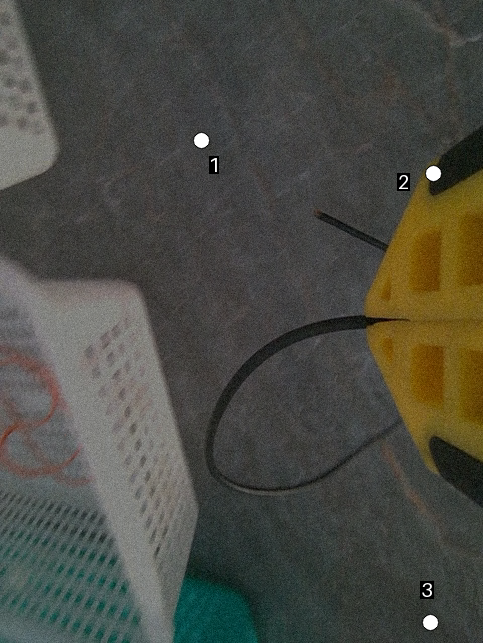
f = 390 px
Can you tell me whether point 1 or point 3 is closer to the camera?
Point 1
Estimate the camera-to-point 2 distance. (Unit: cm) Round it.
About 6 centimeters
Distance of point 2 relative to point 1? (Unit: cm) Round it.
About 17 centimeters
